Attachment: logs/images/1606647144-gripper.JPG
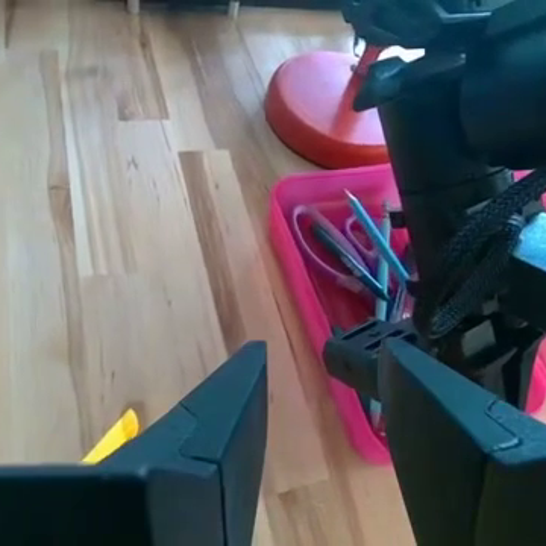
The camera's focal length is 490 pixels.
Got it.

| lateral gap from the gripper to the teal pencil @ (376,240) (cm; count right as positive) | 6.5 |
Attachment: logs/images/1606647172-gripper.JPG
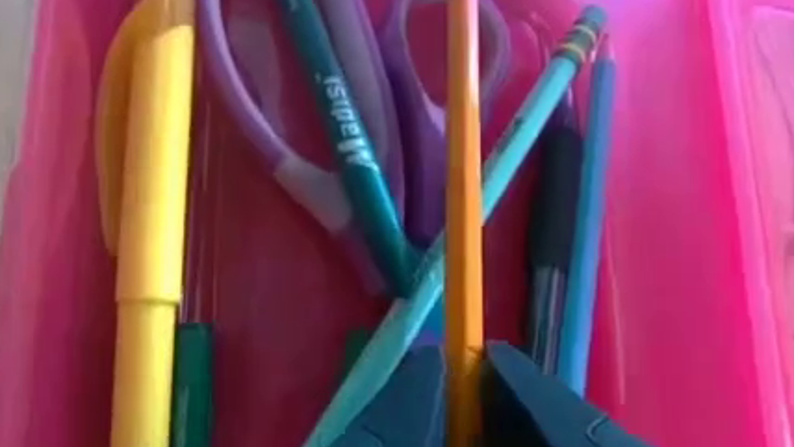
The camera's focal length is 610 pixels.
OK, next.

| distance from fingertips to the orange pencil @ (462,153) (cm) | 3.9 |
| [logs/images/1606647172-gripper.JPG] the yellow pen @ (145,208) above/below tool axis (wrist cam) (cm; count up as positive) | 2.7 |
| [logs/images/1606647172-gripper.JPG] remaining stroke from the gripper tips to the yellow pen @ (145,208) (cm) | 1.0 |
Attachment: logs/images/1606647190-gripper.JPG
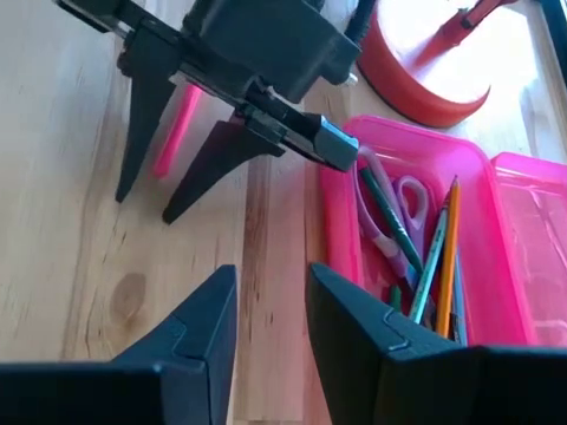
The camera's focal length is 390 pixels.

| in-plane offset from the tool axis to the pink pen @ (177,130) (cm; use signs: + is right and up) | -4.6, 2.0 |
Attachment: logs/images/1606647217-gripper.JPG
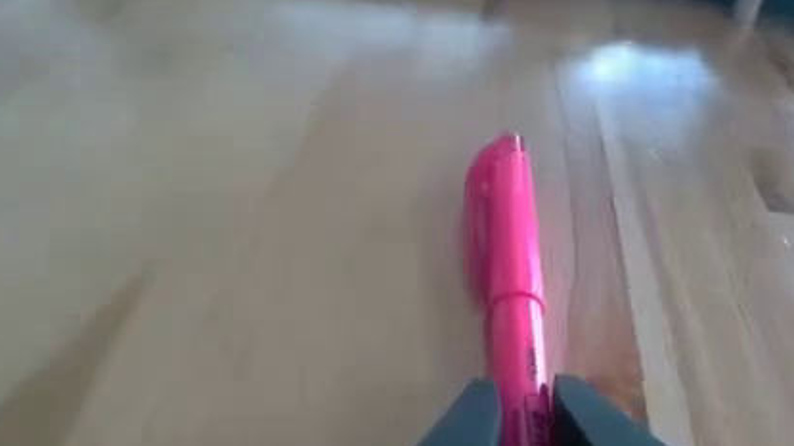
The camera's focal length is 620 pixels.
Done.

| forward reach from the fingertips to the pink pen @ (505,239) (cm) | 0.9 |
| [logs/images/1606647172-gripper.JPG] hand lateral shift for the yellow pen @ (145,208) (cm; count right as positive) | -5.7 |
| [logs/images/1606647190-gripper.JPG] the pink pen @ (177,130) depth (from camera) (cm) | 24.4 |
